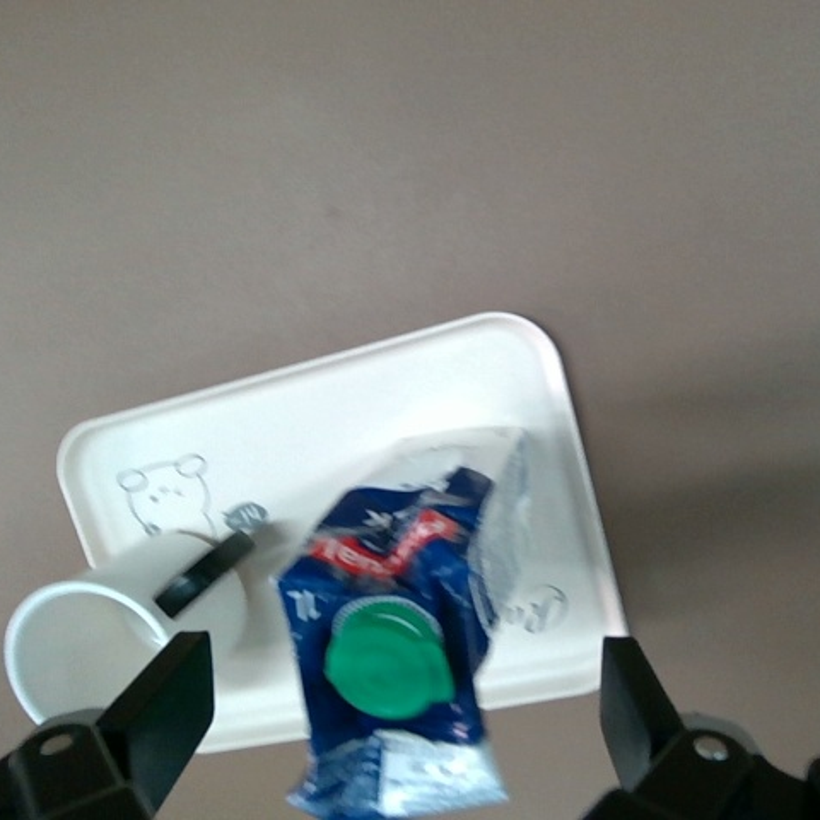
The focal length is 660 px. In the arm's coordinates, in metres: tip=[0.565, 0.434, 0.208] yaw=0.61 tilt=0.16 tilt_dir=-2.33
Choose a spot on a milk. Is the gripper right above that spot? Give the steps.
Milk: pixel (402, 667)
Spot straight below the gripper: (423, 630)
Gap right in the image ~ -0.005 m
Gap up in the image ~ -0.010 m
Image right, in the arm's axes = (cos(yaw), sin(yaw)) = (cos(0.61), sin(0.61)) = (0.820, 0.573)
Image up, in the arm's axes = (-sin(yaw), cos(yaw)) = (-0.573, 0.820)
Move = gap right * image right + gap up * image up = -0.005 * (0.820, 0.573) + (-0.010) * (-0.573, 0.820) = (0.002, -0.011) m
Goal = tip + move = (0.565, 0.434) + (0.002, -0.011) = (0.567, 0.423) m
Distance to move = sqrt(0.002**2 + (-0.011)**2) = 0.011 m
Lined up (within 0.02 m)? 0.011 < 0.02, so yes
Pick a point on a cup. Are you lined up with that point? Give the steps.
Cup: pixel (69, 650)
Spot straight below the gripper: (423, 630)
Gap right in the image ~ -0.228 m
Gap up in the image ~ -0.097 m
Image right, in the arm's axes = (cos(yaw), sin(yaw)) = (cos(0.61), sin(0.61)) = (0.820, 0.573)
Image up, in the arm's axes = (-sin(yaw), cos(yaw)) = (-0.573, 0.820)
Move = gap right * image right + gap up * image up = -0.228 * (0.820, 0.573) + (-0.097) * (-0.573, 0.820) = (-0.131, -0.210) m
Goal = tip + move = (0.565, 0.434) + (-0.131, -0.210) = (0.434, 0.224) m
Distance to move = sqrt((-0.131)**2 + (-0.210)**2) = 0.248 m
Lined up (within 0.02 m)? 0.248 >= 0.02, so no
